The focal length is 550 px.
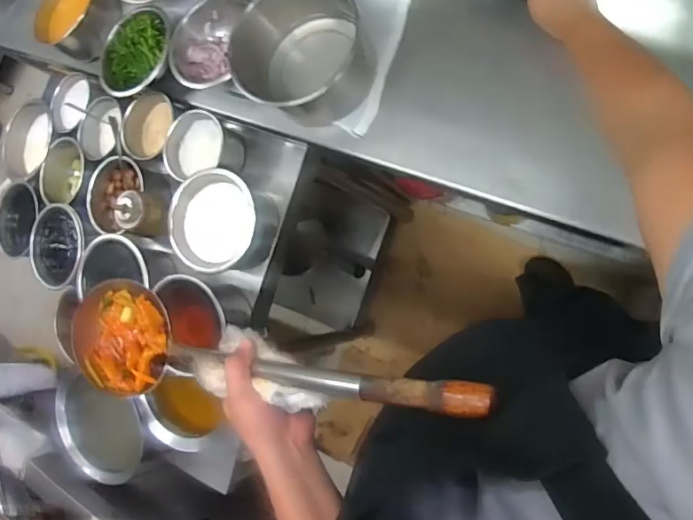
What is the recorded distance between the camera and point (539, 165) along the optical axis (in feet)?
2.38

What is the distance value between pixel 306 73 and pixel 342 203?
629 mm

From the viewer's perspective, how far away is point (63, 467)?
1.13m

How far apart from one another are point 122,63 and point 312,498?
30.50 inches

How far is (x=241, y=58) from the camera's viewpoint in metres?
0.76

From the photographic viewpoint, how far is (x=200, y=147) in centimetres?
85.5

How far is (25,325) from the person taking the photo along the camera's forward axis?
78.07 inches

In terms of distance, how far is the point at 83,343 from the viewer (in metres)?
0.65

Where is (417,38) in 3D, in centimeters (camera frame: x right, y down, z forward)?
(10.6, -34.7, 80.3)

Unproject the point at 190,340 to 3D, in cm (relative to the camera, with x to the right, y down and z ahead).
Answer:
(-25.0, 13.1, 84.5)

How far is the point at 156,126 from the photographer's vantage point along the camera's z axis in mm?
921

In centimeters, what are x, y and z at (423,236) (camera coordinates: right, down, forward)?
(21.9, -6.6, 154.0)

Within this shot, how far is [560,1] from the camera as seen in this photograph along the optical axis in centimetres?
59.2

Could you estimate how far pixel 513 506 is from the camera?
236 millimetres
